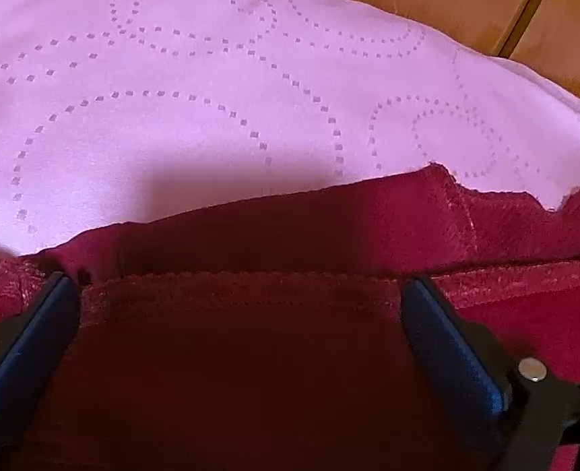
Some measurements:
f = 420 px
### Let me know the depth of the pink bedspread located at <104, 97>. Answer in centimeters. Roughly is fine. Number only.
16

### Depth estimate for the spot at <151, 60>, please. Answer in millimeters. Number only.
176

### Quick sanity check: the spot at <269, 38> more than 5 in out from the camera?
Yep

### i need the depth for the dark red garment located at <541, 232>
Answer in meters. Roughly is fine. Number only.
0.17

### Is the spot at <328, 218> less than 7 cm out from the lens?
Nope

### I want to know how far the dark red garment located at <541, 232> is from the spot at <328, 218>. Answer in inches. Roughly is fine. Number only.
4

